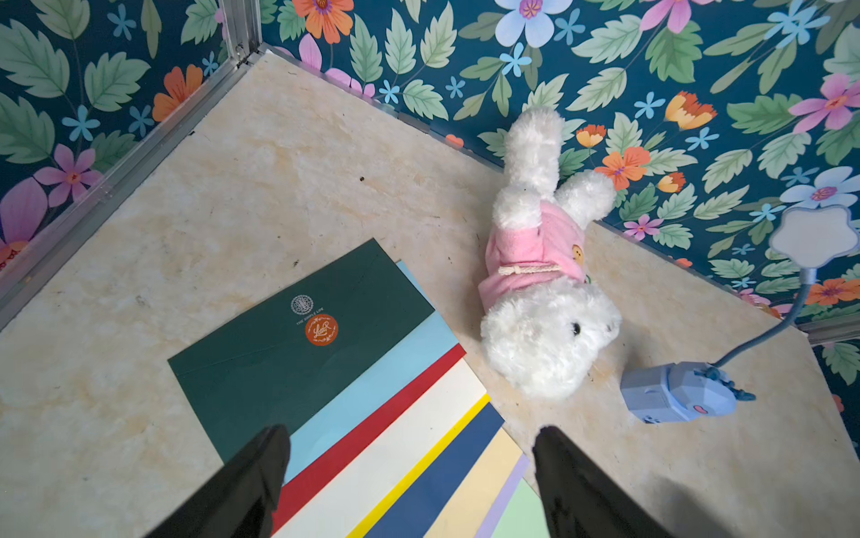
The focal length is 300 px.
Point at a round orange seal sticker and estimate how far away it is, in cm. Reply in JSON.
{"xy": [320, 329], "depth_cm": 30.0}
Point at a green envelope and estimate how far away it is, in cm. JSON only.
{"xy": [255, 376], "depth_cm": 26.5}
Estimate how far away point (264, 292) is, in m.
0.298
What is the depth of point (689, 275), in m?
0.563
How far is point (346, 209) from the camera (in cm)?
37.0
